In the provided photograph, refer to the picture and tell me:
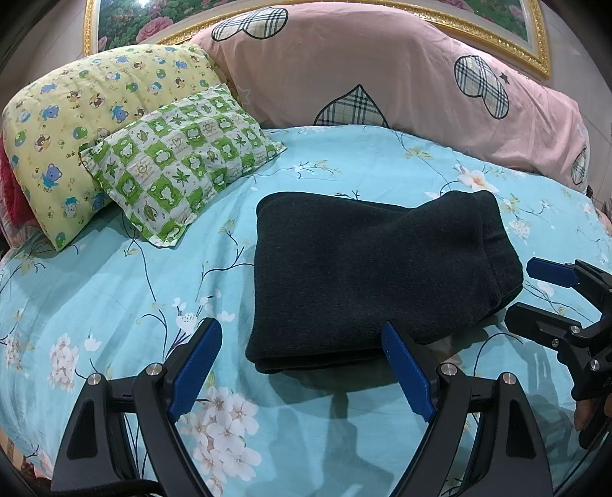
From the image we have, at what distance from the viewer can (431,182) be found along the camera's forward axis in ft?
1.247

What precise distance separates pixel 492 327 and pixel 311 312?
0.190m

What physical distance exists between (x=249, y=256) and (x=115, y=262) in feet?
0.628

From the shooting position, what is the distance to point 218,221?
30.3cm

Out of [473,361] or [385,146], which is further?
[385,146]

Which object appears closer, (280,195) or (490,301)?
(490,301)

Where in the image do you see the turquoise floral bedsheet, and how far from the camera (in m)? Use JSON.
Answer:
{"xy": [114, 290], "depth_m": 0.210}

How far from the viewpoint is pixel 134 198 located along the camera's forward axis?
26.2cm

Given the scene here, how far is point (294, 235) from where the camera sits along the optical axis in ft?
0.562

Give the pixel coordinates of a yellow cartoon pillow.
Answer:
[77,114]

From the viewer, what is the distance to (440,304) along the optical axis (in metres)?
0.138

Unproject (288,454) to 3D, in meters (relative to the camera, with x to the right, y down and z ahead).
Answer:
(-0.008, 0.127, 0.111)

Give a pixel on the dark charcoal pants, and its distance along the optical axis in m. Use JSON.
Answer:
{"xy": [367, 275], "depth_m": 0.157}

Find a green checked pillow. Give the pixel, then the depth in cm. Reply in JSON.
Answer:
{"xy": [179, 161], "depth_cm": 30.3}

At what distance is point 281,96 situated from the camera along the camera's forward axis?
47.2cm

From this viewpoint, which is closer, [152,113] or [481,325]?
[481,325]

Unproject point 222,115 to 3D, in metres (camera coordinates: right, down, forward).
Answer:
(-0.151, -0.270, 0.373)

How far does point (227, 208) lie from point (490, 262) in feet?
1.075

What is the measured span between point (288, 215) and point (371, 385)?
0.476 ft

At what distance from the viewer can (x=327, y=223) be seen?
186mm

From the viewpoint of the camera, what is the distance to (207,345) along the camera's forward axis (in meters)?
0.096
